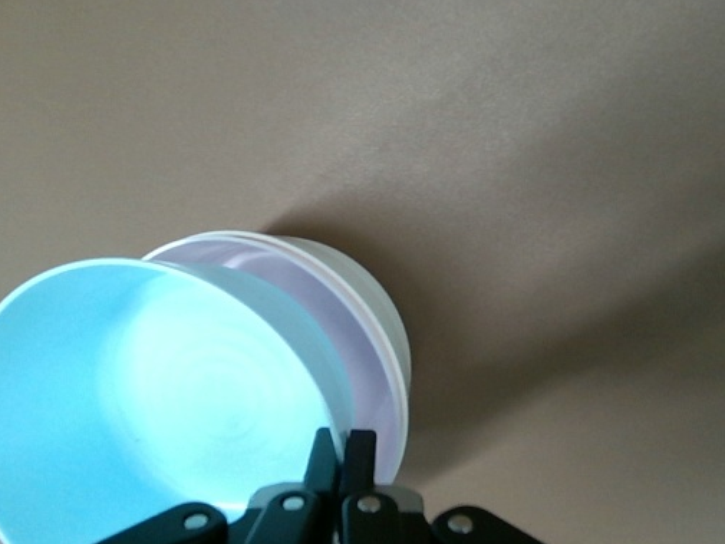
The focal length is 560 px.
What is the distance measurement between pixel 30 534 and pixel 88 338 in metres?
0.06

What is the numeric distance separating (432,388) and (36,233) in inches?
8.65

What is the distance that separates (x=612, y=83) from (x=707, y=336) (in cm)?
9.5

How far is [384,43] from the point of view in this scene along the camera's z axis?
0.679 ft

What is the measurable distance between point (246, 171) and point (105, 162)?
77 millimetres

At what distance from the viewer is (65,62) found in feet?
0.86

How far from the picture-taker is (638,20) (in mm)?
175

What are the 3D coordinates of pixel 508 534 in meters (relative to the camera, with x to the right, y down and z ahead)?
(0.028, 0.051, 0.106)

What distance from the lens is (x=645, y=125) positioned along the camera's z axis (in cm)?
18.2

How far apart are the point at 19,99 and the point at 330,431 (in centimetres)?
24.3

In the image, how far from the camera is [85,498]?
0.624ft

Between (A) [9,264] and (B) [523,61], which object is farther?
(A) [9,264]

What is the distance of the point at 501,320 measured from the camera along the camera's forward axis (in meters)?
0.22

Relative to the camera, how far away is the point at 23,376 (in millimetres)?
181

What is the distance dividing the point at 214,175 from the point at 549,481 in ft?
0.63

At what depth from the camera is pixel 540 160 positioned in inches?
7.74

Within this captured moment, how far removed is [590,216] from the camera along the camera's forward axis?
0.20 m

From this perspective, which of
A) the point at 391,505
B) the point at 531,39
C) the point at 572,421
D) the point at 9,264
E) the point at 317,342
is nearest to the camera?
the point at 391,505

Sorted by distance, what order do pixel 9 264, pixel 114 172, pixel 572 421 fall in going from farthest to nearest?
1. pixel 9 264
2. pixel 114 172
3. pixel 572 421

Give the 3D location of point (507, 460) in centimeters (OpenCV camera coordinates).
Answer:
(6.0, 7.8, 23.0)

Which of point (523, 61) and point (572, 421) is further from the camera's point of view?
point (572, 421)

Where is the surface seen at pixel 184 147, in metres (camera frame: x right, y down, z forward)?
(-0.079, -0.056, 0.249)
